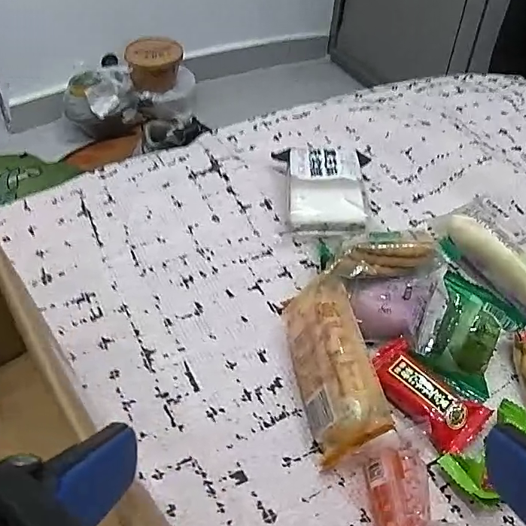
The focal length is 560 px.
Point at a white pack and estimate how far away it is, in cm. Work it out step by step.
Pixel: (324, 183)
Edge pixels: (286, 191), (363, 191)
Span in the image = 363 - 286 = 77 px
Physical span ≈ 5.3 cm
Depth = focal length * physical span / span in the image = 560 * 5.3 / 77 = 38.5 cm
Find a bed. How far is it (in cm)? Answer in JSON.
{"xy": [182, 273], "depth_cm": 34.5}
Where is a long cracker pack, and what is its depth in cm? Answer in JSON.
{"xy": [334, 372], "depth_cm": 26.7}
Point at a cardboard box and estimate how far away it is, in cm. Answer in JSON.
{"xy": [16, 306], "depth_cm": 19.5}
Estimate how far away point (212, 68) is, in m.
1.399
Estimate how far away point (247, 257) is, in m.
0.356
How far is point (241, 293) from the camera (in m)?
0.338
